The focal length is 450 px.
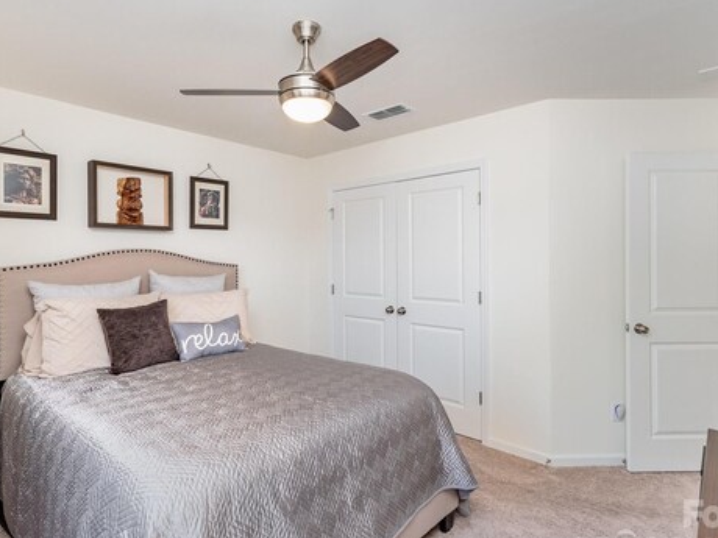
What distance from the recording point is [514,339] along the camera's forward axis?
3.20m

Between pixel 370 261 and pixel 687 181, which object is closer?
pixel 687 181

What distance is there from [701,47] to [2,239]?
393 cm

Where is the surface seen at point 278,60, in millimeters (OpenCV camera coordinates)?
(-413, -1068, 2269)

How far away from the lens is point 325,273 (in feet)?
14.4

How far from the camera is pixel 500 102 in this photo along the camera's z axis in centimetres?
300

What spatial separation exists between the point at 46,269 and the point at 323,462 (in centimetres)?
222

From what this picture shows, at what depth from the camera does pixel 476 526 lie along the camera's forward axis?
7.60 ft

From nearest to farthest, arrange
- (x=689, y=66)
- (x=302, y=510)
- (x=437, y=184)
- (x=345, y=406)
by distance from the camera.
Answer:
1. (x=302, y=510)
2. (x=345, y=406)
3. (x=689, y=66)
4. (x=437, y=184)

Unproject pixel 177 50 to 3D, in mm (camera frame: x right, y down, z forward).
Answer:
(-895, -1073, 2165)

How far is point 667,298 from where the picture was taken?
9.64ft

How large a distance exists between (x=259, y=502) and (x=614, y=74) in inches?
109

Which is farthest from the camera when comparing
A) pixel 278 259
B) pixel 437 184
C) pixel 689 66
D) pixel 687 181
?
pixel 278 259

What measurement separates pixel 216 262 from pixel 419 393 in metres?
2.21

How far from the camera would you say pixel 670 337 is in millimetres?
2938

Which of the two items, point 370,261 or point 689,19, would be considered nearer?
point 689,19

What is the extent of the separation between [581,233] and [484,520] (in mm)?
1844

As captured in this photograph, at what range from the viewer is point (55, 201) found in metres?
2.82

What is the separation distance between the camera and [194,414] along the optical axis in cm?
177

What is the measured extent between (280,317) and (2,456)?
7.63 feet

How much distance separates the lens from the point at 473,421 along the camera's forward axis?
11.3ft

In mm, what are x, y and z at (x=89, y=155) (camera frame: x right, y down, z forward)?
(-1828, -773, 2988)

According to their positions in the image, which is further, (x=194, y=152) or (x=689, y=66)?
(x=194, y=152)
